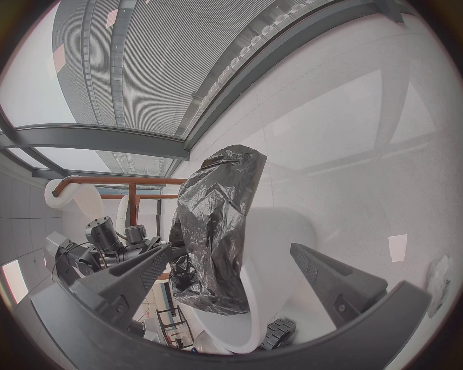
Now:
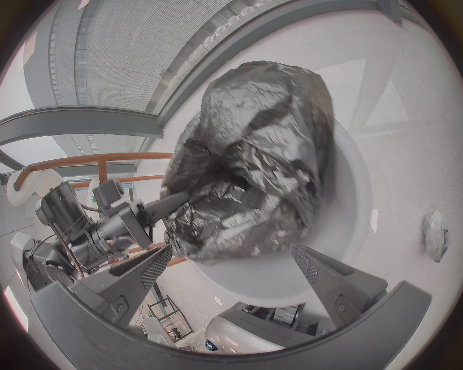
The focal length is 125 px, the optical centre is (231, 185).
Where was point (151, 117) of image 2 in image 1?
[179, 142]
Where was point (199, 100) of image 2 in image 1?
[218, 131]
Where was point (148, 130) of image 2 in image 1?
[176, 153]
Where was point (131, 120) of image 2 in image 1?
[161, 143]
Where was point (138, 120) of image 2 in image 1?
[168, 143]
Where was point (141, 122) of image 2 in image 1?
[170, 145]
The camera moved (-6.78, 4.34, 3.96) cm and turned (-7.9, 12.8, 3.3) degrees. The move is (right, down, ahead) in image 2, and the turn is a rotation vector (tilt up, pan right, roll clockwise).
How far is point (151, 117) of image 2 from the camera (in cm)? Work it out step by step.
Same point in image 1: (179, 142)
Lens distortion: too large to triangulate
Depth by eye ≈ 77.7 cm
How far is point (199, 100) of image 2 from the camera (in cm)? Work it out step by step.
Same point in image 1: (218, 131)
Lens distortion: too large to triangulate
Depth by eye ≈ 52.5 cm
